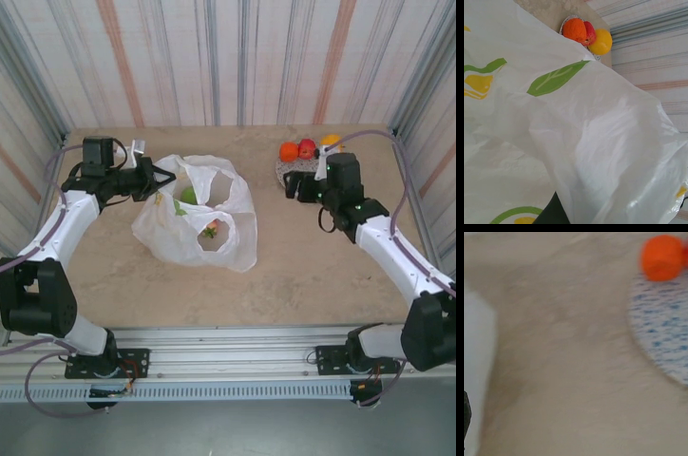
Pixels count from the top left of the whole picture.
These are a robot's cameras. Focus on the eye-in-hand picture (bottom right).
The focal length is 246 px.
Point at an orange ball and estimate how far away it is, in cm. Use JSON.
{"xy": [662, 257], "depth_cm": 31.0}
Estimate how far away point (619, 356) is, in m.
0.322
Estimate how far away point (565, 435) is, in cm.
29.4
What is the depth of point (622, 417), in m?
0.284
